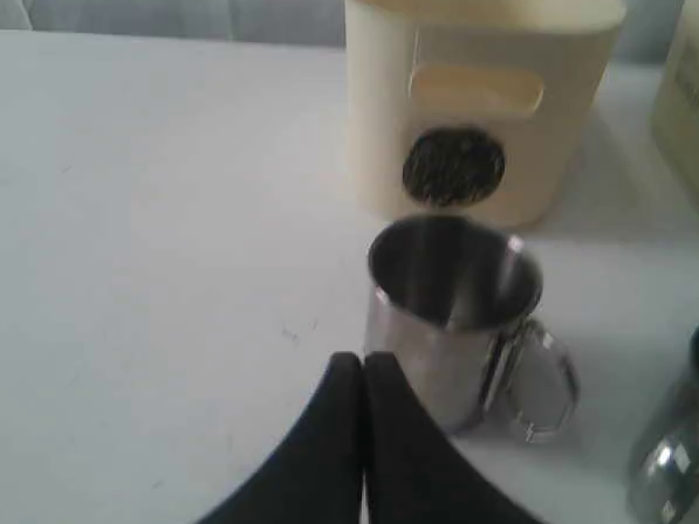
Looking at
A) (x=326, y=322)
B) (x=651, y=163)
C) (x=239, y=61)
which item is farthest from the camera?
(x=239, y=61)

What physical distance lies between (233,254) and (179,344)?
0.08m

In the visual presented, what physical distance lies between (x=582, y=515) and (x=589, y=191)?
0.957 ft

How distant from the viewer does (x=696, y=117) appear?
461 mm

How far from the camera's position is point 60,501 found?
24.8cm

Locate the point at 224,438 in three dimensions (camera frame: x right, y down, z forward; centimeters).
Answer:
(-5.9, 8.3, 27.7)

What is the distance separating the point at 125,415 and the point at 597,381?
0.25 meters

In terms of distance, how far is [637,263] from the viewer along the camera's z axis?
404 mm

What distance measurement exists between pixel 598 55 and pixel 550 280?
0.14m

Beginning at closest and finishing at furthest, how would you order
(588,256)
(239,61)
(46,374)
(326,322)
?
1. (46,374)
2. (326,322)
3. (588,256)
4. (239,61)

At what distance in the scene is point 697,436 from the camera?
0.728ft

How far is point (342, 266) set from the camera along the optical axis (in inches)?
15.03

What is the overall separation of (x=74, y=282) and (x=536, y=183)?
305 mm

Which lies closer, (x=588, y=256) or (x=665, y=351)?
(x=665, y=351)

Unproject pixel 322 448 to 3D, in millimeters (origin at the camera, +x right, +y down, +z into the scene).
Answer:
(-4, 26, 82)

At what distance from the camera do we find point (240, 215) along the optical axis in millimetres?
419

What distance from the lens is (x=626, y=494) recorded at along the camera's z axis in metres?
0.27

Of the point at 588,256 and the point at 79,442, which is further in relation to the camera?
the point at 588,256

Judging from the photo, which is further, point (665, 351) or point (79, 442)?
point (665, 351)

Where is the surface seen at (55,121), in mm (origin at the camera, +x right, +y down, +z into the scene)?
(-261, -125, 514)

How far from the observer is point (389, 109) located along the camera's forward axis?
359mm

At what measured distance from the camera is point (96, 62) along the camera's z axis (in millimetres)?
616

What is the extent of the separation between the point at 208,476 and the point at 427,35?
253mm
